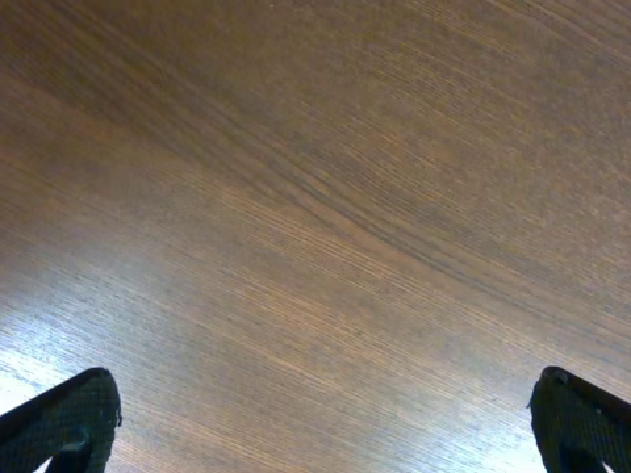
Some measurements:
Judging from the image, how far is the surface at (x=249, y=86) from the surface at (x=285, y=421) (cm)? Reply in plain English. About 23.1 centimetres.
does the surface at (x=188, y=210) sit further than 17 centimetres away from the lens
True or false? True
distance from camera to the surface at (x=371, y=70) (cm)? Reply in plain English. Maybe 26.7 centimetres.
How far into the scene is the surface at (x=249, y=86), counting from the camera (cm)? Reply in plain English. 27.3 centimetres or so.
